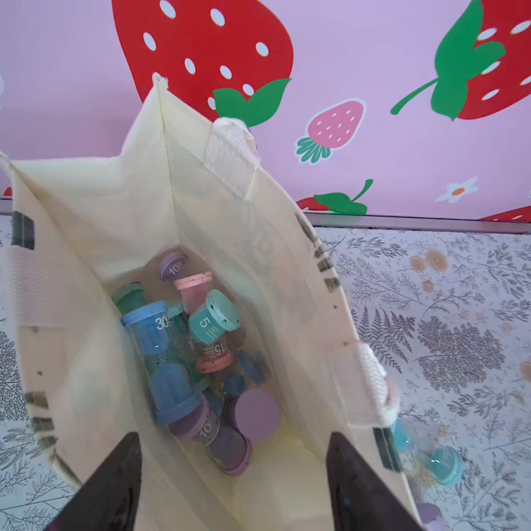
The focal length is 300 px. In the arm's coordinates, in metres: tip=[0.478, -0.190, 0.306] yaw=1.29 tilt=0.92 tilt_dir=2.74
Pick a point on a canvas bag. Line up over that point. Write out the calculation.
Canvas bag: at (184, 190)
Going straight down, the gripper lands at: (204, 430)
Error right in the image ≈ -0.031 m
Error up in the image ≈ 0.172 m
Image right, in the arm's axes = (cos(yaw), sin(yaw)) = (cos(1.29), sin(1.29)) = (0.277, 0.961)
Image up, in the arm's axes = (-sin(yaw), cos(yaw)) = (-0.961, 0.277)
Move = error right × image right + error up × image up = -0.031 × (0.277, 0.961) + 0.172 × (-0.961, 0.277) = (-0.174, 0.018) m
Goal = tip + move = (0.478, -0.190) + (-0.174, 0.018) = (0.304, -0.172) m
Distance to move = √((-0.174)² + 0.018²) = 0.175 m
Already lined up (within 0.02 m)? 0.175 ≥ 0.02, so no
